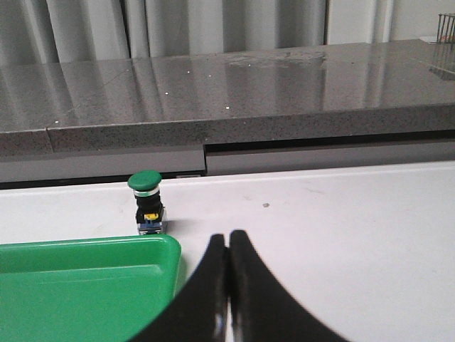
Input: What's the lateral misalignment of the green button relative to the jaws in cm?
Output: Estimate: 9.6 cm to the left.
